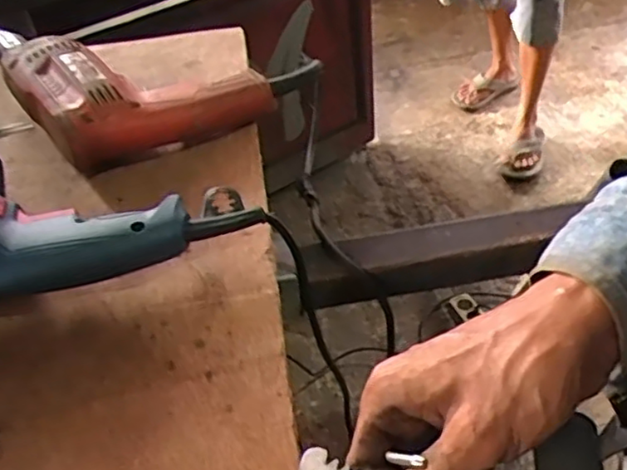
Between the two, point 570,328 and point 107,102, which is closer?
point 570,328

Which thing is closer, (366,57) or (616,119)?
(366,57)

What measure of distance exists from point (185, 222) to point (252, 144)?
13.9 centimetres

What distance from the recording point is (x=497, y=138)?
90.52 inches

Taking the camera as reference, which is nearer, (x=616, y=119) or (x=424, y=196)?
(x=424, y=196)

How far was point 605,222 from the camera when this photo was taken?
11.17 inches

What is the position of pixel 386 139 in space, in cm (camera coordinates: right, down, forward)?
(26.6, -34.9, 234.6)

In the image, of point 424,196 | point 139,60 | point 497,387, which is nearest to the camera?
point 497,387

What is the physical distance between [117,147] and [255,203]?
12.1 centimetres

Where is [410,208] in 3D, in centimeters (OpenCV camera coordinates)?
(30.4, -8.2, 201.7)

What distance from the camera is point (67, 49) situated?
54.4 centimetres

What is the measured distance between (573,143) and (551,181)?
279 mm

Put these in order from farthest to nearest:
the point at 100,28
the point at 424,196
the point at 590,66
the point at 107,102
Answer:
the point at 590,66
the point at 424,196
the point at 100,28
the point at 107,102

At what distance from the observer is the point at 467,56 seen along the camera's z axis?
110.19 inches

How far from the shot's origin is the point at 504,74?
2462 millimetres

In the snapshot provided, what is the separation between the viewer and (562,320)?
258 millimetres

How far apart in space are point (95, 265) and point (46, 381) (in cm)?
7.2

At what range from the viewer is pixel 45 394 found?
1.221 ft

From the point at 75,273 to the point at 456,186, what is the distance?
5.818ft

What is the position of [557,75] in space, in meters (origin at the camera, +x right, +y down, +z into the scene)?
(0.972, -0.633, 2.547)

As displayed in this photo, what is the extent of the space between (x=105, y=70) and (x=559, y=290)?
414 mm

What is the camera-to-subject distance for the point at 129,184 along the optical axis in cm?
50.8

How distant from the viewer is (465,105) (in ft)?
8.01
